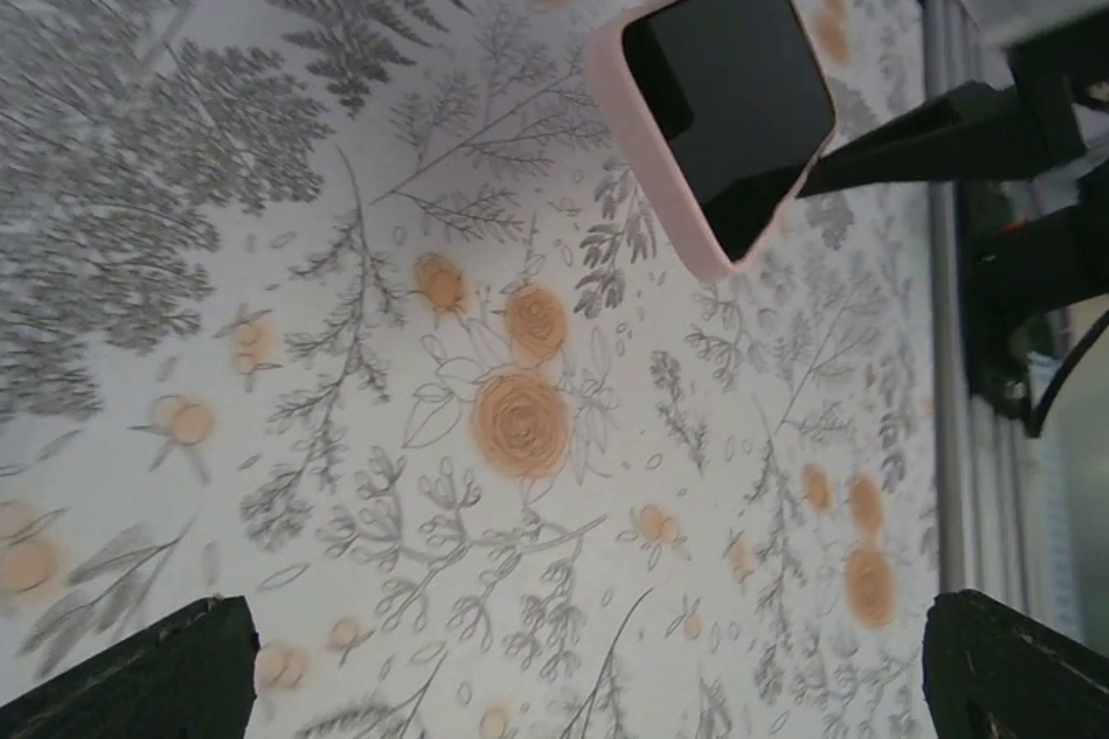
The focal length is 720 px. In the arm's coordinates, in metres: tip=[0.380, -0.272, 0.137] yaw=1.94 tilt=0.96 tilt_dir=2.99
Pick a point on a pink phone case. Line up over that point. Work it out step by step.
Pink phone case: pixel (611, 83)
Where the gripper would land: (316, 640)
Error right in the image ~ 0.029 m
Error up in the image ~ 0.130 m
Image right, in the arm's axes = (cos(yaw), sin(yaw)) = (cos(1.94), sin(1.94)) = (-0.361, 0.933)
Image up, in the arm's axes = (-sin(yaw), cos(yaw)) = (-0.933, -0.361)
Move = error right * image right + error up * image up = 0.029 * (-0.361, 0.933) + 0.130 * (-0.933, -0.361) = (-0.132, -0.020) m
Target = tip + move = (0.380, -0.272) + (-0.132, -0.020) = (0.248, -0.292) m
Distance to move = sqrt((-0.132)**2 + (-0.020)**2) = 0.134 m
Already lined up (within 0.02 m)? 0.134 >= 0.02, so no
